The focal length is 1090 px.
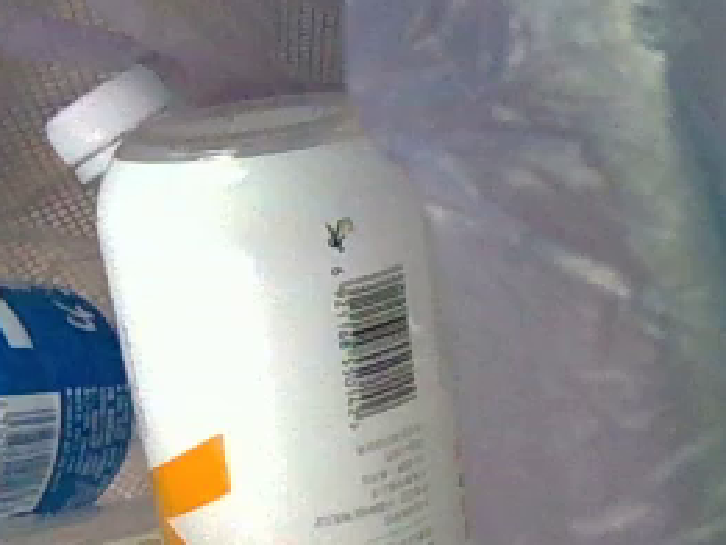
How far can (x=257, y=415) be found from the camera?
0.203 metres

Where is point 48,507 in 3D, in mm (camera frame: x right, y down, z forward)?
(-75, 56, 271)

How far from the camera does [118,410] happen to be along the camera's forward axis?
279mm

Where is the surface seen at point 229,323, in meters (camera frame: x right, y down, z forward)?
(-0.024, 0.009, 0.200)

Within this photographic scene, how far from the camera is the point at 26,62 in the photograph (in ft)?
0.874

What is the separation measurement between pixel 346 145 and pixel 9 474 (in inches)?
4.67

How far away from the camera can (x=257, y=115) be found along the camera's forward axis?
0.711 ft

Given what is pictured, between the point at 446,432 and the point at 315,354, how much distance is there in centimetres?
3.5

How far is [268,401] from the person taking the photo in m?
0.202

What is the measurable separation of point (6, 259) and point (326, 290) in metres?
0.143

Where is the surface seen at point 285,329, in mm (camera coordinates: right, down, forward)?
(-14, 10, 199)

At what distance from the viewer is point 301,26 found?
28.4 cm

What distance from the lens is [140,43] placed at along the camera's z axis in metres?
0.270

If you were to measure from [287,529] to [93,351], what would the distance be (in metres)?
0.090

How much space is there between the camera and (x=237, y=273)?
198mm

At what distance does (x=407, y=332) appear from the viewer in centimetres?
20.5
